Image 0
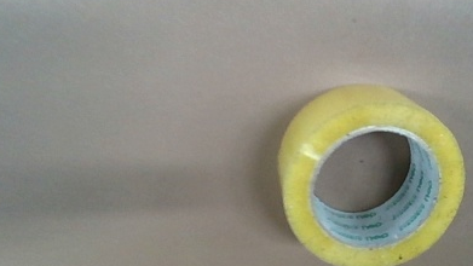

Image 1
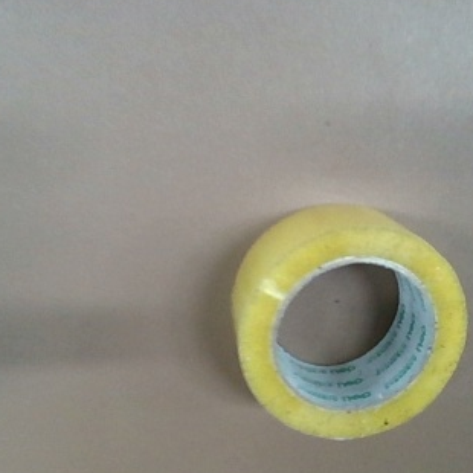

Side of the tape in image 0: right.
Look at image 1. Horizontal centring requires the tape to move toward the left.
